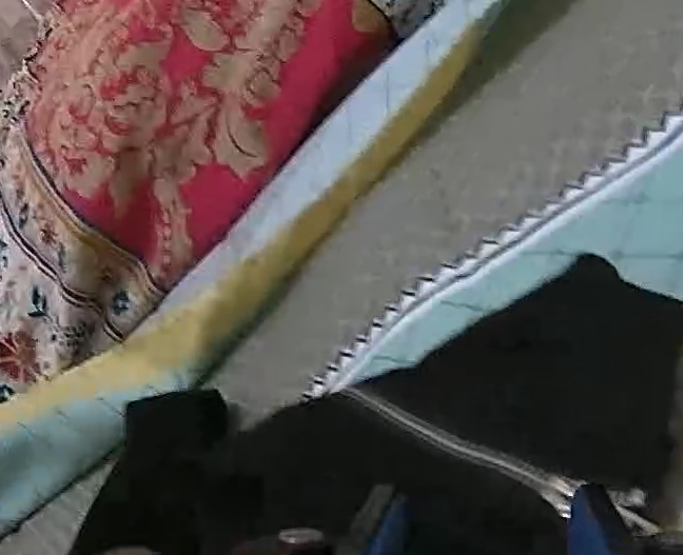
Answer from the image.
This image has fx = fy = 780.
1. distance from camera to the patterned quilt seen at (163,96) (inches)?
From the lens, the patterned quilt seen at (163,96) is about 20.6 inches away.
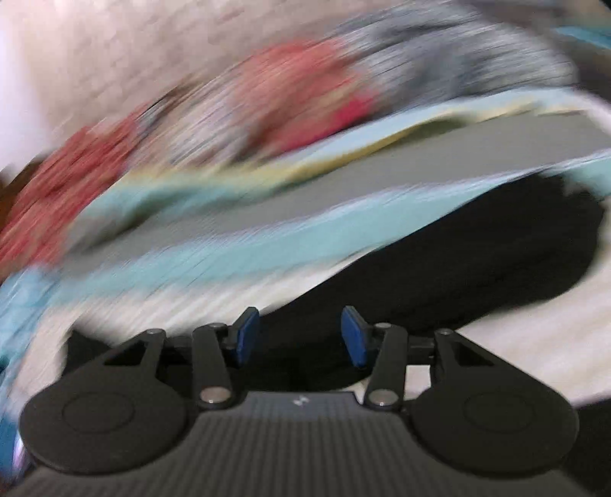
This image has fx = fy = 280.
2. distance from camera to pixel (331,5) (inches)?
From the lens, pixel (331,5) is about 32.4 inches away.
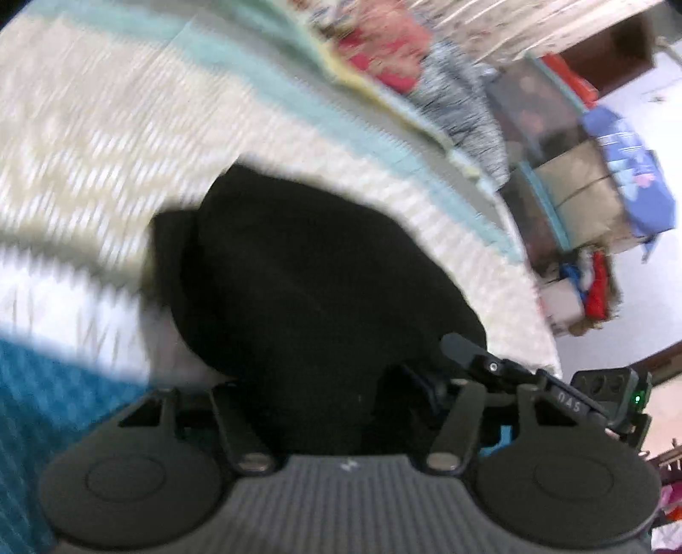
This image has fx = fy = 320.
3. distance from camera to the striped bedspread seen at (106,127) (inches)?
From the lens, the striped bedspread seen at (106,127) is about 5.9 inches away.
